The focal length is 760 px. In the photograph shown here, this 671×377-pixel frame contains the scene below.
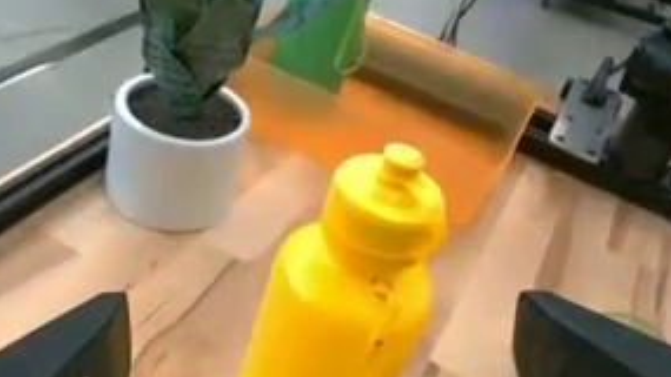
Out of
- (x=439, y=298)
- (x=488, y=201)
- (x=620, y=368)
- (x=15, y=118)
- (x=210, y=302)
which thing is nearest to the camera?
(x=620, y=368)

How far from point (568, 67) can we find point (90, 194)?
292.3 cm

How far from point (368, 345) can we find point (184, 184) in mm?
230

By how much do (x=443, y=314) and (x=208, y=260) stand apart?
167mm

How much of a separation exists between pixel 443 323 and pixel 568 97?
416 mm

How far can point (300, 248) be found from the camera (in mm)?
326

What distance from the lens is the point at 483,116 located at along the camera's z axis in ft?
2.503

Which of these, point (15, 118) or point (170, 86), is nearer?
point (170, 86)

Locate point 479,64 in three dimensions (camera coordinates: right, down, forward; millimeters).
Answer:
(137, -120, 757)

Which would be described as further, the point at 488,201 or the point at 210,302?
the point at 488,201

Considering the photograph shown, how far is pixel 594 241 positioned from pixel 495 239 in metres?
0.098

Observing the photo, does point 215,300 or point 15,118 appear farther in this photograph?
point 15,118

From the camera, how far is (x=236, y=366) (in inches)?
17.57

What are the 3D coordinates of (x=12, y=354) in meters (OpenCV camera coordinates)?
(-0.035, 0.018, 0.080)

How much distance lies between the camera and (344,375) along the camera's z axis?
324 millimetres

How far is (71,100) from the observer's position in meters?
2.148

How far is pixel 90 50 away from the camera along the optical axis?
2.408m

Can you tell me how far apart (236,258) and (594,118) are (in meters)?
0.464

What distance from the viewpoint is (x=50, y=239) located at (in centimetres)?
48.4

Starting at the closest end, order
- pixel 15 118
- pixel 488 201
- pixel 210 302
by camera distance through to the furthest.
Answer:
1. pixel 210 302
2. pixel 488 201
3. pixel 15 118

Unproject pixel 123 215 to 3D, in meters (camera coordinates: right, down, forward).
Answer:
(-0.149, 0.019, 0.523)

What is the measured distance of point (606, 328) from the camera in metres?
0.094

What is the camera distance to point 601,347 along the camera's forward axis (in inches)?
3.47
